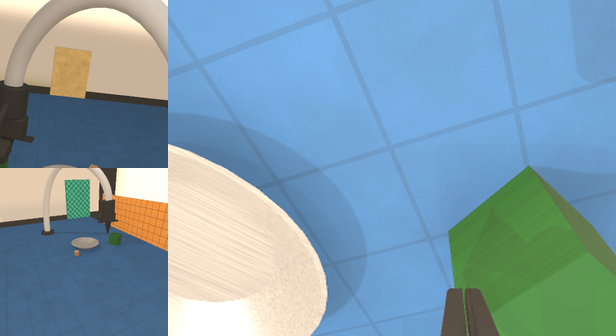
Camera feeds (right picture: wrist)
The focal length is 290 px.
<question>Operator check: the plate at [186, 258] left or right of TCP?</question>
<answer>Left.</answer>
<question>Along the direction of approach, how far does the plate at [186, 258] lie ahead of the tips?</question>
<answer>2.0in.</answer>
